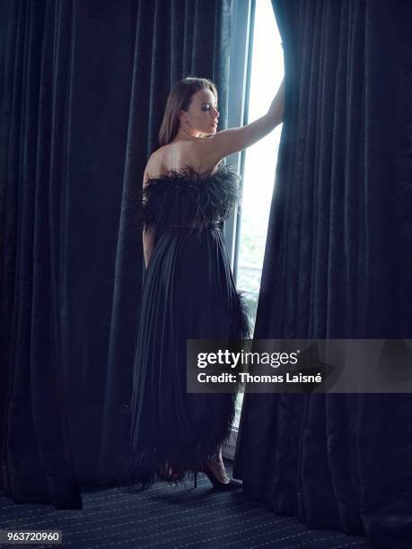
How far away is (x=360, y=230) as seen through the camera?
1855 millimetres

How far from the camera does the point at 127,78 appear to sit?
2.49m

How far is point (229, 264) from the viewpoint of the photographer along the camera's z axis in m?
2.14

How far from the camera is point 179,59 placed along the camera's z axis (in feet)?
7.67

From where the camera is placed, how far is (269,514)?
2.07 meters

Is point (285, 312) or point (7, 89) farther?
point (7, 89)

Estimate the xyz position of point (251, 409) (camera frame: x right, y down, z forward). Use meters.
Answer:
(0.15, 0.46, 2.13)

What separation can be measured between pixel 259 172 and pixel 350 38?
2.68ft

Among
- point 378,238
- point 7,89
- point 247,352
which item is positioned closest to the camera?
point 378,238

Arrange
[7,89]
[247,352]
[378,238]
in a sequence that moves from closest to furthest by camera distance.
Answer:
[378,238]
[247,352]
[7,89]

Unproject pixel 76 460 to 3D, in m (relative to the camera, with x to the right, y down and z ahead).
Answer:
(-0.50, 0.73, 2.46)

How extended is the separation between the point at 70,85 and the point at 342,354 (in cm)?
148

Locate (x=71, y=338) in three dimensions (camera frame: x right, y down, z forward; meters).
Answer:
(-0.53, 0.25, 2.47)

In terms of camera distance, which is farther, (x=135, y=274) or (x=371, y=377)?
(x=135, y=274)

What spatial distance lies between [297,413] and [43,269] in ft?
3.64

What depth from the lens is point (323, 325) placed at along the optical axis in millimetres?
1926

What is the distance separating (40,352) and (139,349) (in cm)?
47

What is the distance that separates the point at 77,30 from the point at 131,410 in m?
1.46

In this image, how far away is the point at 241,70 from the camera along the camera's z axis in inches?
100

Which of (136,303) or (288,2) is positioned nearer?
(288,2)

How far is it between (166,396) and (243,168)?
1050 mm

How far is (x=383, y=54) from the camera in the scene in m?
1.78

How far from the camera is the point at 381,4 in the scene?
1.78 meters
